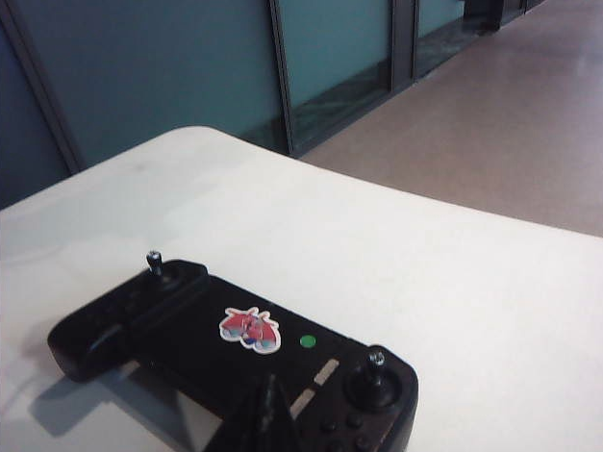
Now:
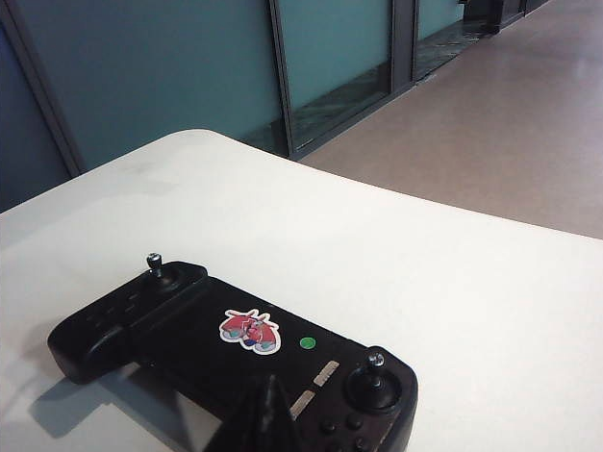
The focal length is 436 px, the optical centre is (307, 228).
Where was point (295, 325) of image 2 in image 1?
[295, 324]
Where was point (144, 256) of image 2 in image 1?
[144, 254]
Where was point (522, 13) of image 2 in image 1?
[522, 11]
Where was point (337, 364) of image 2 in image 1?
[337, 363]
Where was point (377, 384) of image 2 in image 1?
[377, 383]
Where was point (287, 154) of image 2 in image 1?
[287, 151]
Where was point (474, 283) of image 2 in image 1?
[475, 281]
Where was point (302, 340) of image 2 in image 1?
[302, 339]
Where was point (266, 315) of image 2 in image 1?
[266, 314]
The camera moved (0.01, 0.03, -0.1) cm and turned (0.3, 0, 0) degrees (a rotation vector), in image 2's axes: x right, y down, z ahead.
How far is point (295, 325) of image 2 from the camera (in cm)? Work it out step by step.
Same point in image 1: (295, 324)
Lens distortion: small
Without the rotation = (295, 324) rotated by (-0.3, 0, 0) degrees = (295, 326)
Parallax in y = 326 - 325 = 1 px, too small to triangulate
Estimated depth ≈ 28.3 cm
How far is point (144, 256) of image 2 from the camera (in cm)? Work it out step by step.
Same point in image 1: (144, 254)
Lens distortion: small
Without the rotation = (144, 254) rotated by (-0.3, 0, 0) degrees = (144, 256)
Parallax in x = 144 - 144 = 0 px, too small to triangulate
Estimated depth ≈ 40.1 cm
